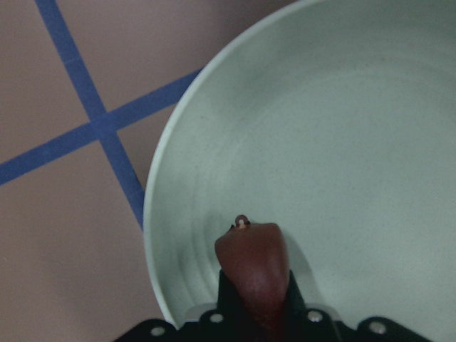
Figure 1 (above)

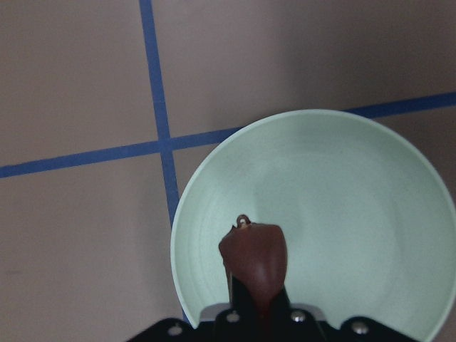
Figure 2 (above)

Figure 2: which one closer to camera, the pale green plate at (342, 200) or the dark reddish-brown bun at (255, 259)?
the dark reddish-brown bun
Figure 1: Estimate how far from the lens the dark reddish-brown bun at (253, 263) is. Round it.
about 13 cm
